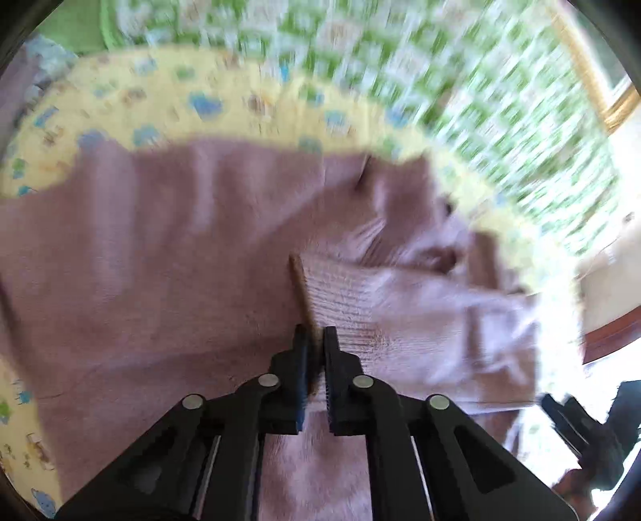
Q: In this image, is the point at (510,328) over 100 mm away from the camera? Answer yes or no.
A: Yes.
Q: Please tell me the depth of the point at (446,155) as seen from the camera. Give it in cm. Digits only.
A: 27
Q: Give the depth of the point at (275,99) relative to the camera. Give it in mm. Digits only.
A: 189
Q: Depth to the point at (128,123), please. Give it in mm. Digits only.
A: 131
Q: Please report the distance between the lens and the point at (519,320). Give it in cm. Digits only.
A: 21
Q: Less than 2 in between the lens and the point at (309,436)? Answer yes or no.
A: No.
